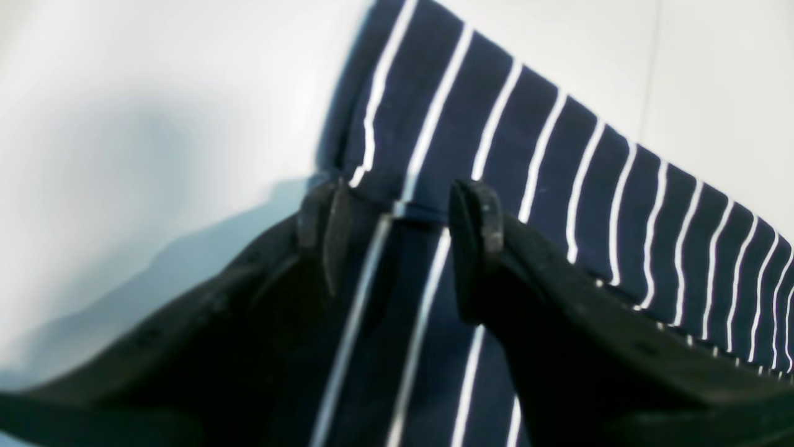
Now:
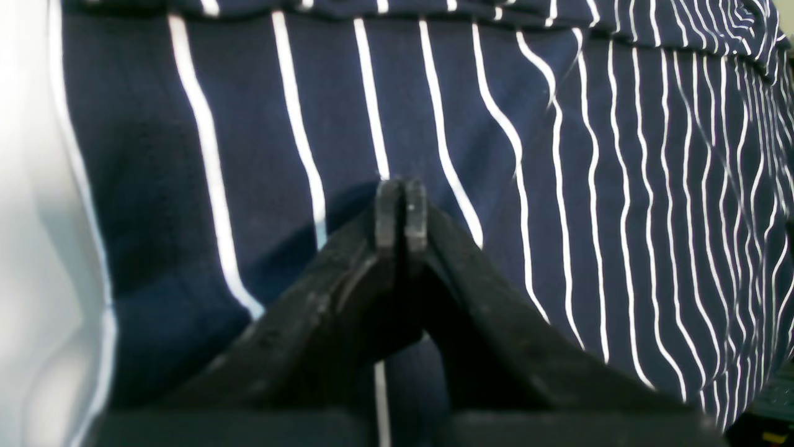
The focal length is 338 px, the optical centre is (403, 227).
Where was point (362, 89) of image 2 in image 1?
out of view
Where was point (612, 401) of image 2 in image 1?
on the gripper
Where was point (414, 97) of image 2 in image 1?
out of view
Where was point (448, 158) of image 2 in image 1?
out of view
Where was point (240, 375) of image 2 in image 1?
on the gripper
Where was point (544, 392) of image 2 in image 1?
on the gripper
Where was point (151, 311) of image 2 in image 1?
moved
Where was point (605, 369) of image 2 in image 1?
on the gripper
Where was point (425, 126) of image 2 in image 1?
out of view
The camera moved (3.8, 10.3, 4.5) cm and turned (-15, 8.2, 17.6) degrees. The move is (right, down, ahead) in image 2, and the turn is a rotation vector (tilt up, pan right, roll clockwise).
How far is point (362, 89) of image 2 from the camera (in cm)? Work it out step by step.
In image 1: out of view, so can't triangulate
Depth by eye ≈ 12.1 cm
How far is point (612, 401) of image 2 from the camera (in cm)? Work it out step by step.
In image 1: it moves with the camera, so can't triangulate
Depth by eye ≈ 4.8 cm
